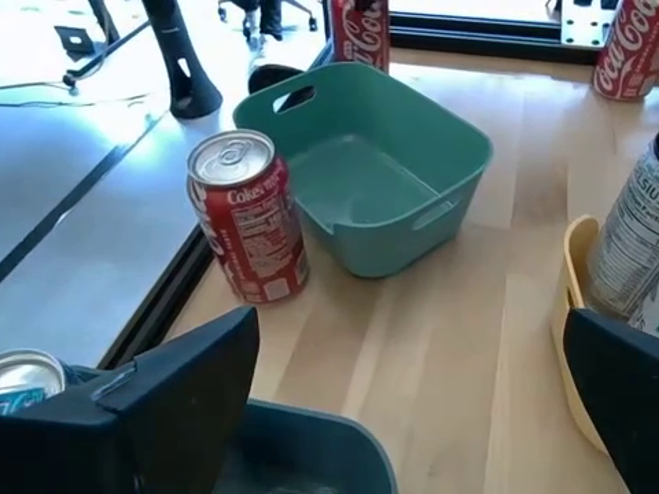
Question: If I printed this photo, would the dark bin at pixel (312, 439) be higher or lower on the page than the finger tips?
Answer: lower

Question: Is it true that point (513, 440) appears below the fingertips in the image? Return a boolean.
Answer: true

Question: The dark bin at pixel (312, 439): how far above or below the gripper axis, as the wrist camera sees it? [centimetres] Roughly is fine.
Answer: down 11

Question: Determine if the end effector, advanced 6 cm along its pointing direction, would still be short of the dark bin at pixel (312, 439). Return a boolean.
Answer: true

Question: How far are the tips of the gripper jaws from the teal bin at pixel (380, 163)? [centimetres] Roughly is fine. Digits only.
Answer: 36

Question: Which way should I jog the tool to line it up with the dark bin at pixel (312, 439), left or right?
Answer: left

